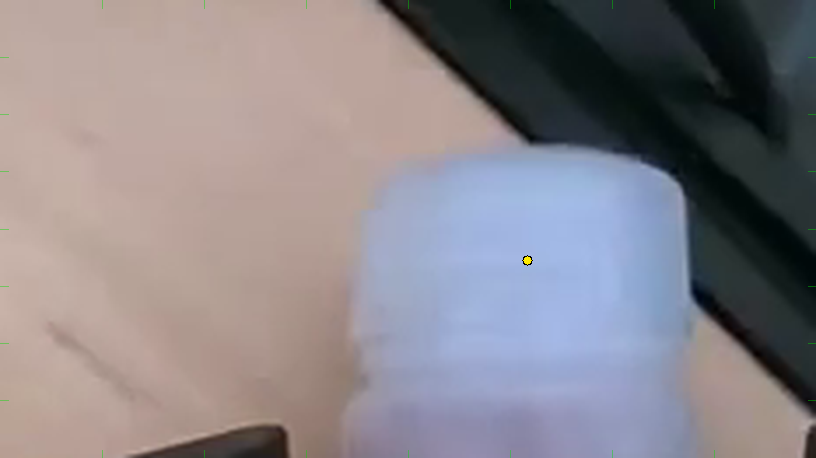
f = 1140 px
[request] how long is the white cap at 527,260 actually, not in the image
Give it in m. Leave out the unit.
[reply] 0.028
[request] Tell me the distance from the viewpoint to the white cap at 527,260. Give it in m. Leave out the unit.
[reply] 0.092
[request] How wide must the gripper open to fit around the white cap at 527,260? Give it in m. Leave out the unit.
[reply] 0.018
